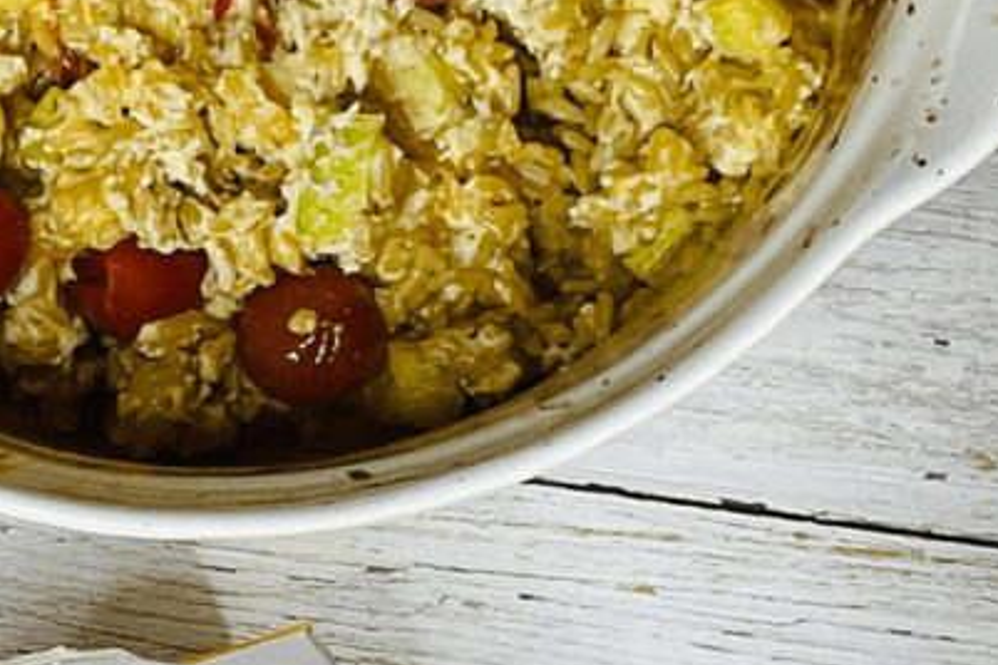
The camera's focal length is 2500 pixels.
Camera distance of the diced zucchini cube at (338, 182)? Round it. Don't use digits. Forty-one centimetres
